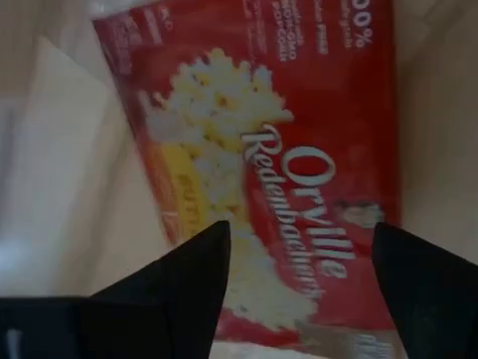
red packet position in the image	(274, 156)
